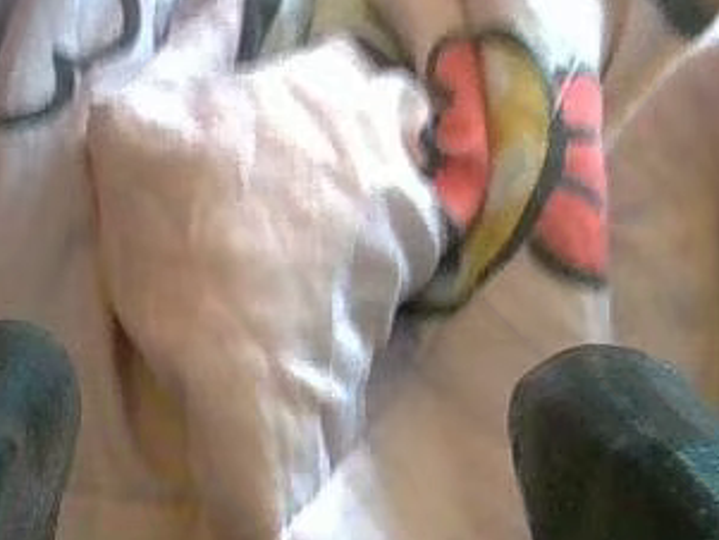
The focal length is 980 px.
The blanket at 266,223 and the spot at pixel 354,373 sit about 3.7 cm from each other.
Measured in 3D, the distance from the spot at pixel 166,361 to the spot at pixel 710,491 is 14.2 cm.
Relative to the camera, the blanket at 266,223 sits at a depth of 20.3 cm.
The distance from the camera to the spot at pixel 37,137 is 22.7 cm.
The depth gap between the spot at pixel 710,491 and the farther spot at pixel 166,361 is 12.6 cm.
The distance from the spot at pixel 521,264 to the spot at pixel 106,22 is 12.0 cm.
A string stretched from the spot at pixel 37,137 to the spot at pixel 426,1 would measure 10.4 cm.
